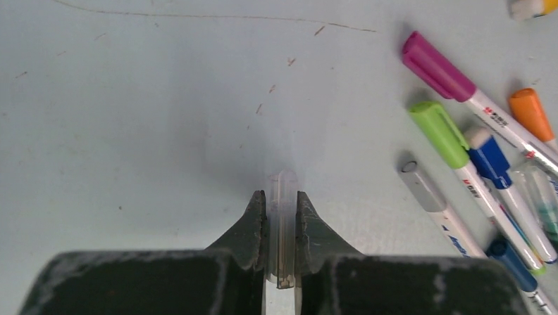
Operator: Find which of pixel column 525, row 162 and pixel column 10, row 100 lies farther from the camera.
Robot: pixel column 525, row 162
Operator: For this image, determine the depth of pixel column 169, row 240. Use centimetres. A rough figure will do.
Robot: 15 centimetres
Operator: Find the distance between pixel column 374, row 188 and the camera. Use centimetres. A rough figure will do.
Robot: 16 centimetres
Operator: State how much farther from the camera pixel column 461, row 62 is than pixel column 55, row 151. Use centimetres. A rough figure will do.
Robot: 2 centimetres
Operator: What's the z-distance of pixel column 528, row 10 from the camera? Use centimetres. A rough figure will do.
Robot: 15 centimetres
